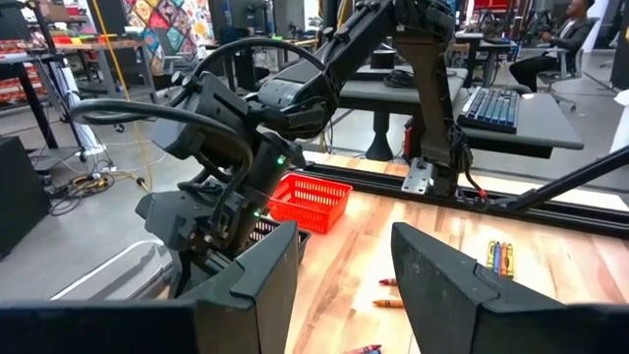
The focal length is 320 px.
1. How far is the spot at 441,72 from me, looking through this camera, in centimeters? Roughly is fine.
around 49 cm
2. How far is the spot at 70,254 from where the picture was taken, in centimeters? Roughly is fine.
around 186 cm
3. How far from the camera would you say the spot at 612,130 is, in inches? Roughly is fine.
around 125 in
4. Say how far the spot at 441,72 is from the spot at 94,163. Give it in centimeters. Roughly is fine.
around 335 cm
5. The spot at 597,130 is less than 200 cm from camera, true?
no
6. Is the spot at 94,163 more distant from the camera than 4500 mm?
no
